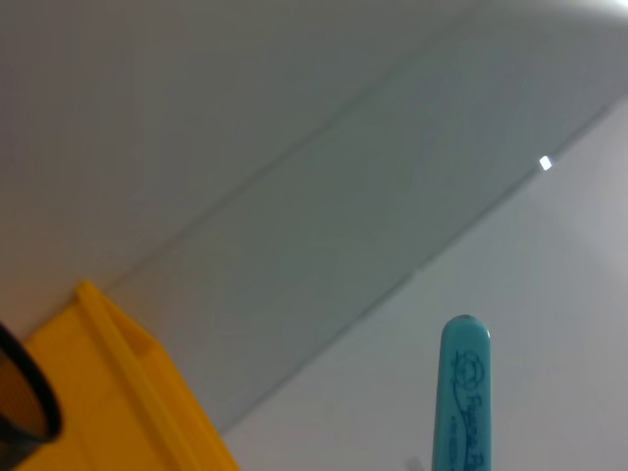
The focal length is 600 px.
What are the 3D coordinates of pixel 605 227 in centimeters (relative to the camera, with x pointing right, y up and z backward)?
(43.1, 1.6, -87.0)

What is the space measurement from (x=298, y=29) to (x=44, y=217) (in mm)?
224

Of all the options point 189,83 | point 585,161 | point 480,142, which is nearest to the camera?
point 189,83

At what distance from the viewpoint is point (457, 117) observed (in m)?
0.668

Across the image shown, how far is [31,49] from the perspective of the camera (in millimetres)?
333

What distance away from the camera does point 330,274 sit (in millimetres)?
727

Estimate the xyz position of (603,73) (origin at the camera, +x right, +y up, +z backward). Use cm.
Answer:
(40.9, 22.8, -83.2)

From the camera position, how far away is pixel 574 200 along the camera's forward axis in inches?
35.31

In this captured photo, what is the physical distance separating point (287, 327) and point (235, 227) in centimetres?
23.6

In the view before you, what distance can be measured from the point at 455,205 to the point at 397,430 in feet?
1.024

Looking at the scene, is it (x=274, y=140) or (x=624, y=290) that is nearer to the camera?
(x=274, y=140)

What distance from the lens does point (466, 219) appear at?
875mm

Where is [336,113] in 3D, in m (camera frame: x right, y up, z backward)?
(0.026, 0.111, -0.532)

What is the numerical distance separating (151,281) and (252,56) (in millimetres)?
215

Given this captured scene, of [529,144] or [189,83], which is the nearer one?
[189,83]

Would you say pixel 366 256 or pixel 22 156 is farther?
pixel 366 256

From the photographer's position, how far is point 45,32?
1.088ft

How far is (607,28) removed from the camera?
75.1 centimetres

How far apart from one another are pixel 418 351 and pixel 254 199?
16.06 inches

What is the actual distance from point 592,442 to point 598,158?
0.422 meters

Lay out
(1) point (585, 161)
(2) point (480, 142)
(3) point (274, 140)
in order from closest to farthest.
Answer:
(3) point (274, 140) → (2) point (480, 142) → (1) point (585, 161)

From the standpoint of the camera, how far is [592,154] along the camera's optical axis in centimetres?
92.3

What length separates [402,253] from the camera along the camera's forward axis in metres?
0.817
